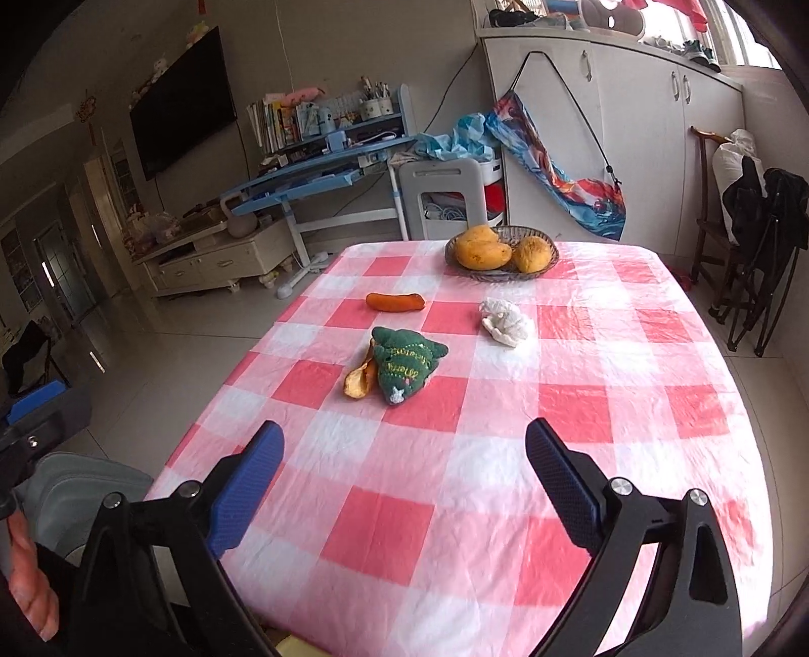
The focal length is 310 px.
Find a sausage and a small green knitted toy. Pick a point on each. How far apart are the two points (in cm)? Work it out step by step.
Sausage: at (380, 302), depth ≈ 33.9 cm
Small green knitted toy: at (405, 357), depth ≈ 23.9 cm
Gap across the image ≈ 6.0 cm
Depth gap = 33.9 - 23.9 = 10.0 cm
Distance = √(gap across the image² + depth gap²) = √(6.0² + 10.0²) = 11.7 cm
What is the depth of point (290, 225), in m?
1.448
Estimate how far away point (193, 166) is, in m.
1.543
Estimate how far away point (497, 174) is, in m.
1.018
